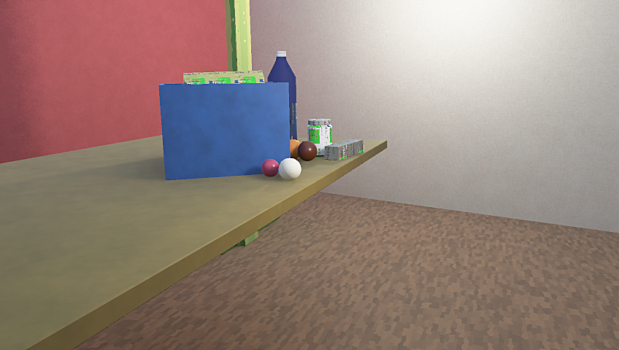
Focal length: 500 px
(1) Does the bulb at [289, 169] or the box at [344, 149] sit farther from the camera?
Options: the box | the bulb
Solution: the box
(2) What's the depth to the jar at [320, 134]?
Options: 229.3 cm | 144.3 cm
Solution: 144.3 cm
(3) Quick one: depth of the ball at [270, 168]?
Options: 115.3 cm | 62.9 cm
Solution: 115.3 cm
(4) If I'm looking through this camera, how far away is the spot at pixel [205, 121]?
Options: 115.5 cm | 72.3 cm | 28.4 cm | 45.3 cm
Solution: 115.5 cm
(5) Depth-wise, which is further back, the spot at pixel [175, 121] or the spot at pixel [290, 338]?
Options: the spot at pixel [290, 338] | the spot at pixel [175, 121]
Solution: the spot at pixel [290, 338]
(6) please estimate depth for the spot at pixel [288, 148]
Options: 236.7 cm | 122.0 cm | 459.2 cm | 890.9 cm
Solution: 122.0 cm
